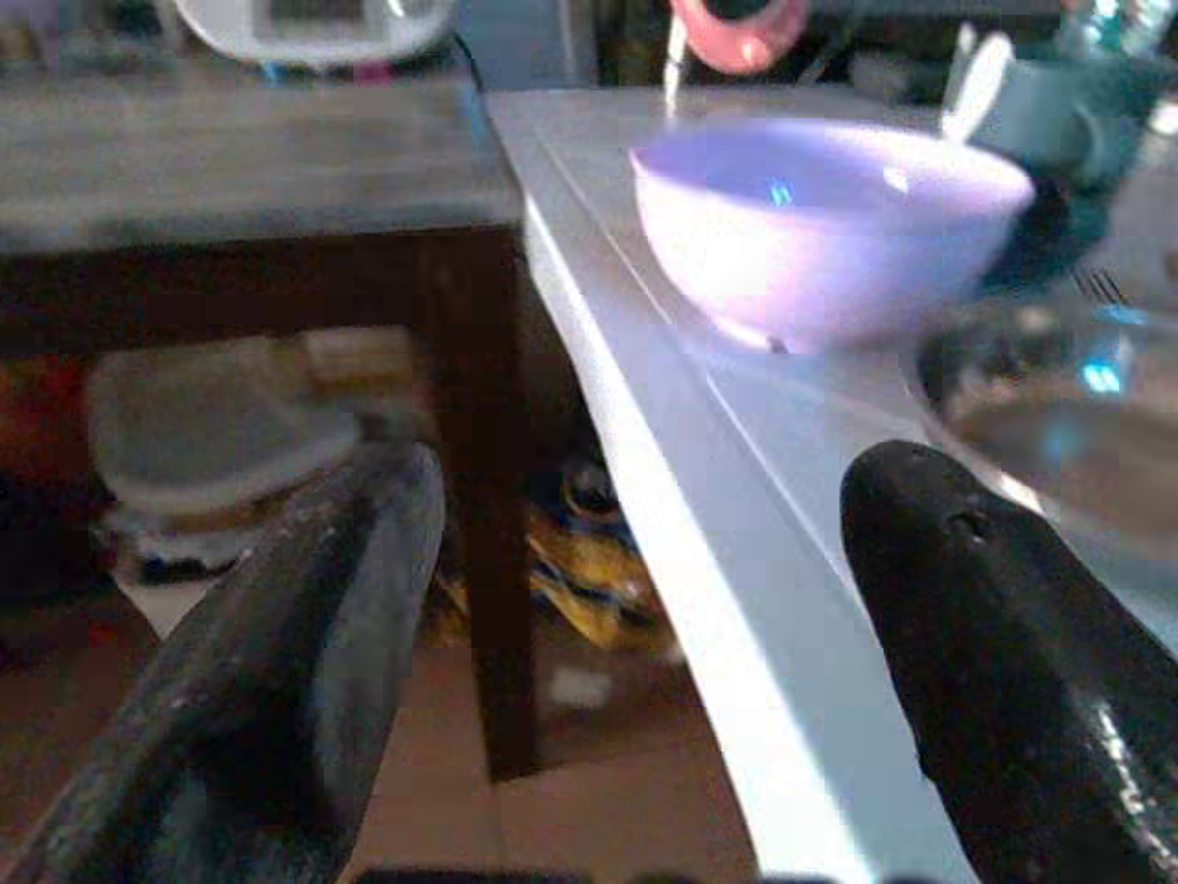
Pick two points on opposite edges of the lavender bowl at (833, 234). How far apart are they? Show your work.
True span: about 12.6 cm
Edges: (646, 234), (1007, 234)
Apparent span = 1007 - 646 = 361 px
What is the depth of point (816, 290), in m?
0.25
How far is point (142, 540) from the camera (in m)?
0.82
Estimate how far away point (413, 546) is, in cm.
9.0
